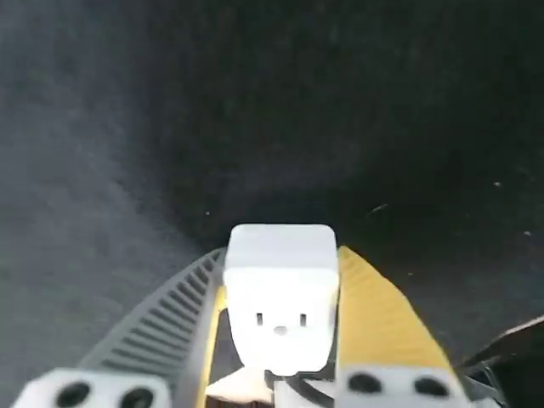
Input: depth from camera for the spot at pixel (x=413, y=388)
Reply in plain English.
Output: I'd estimate 7.4 centimetres.
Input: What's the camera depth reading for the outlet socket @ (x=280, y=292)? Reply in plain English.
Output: The depth is 11.0 centimetres.
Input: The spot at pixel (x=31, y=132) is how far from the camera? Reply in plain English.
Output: Depth: 9.5 centimetres.
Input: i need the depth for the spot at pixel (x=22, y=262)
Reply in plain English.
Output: Roughly 12.2 centimetres from the viewpoint.
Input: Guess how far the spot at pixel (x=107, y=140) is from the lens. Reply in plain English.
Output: Looks like 9.8 centimetres.
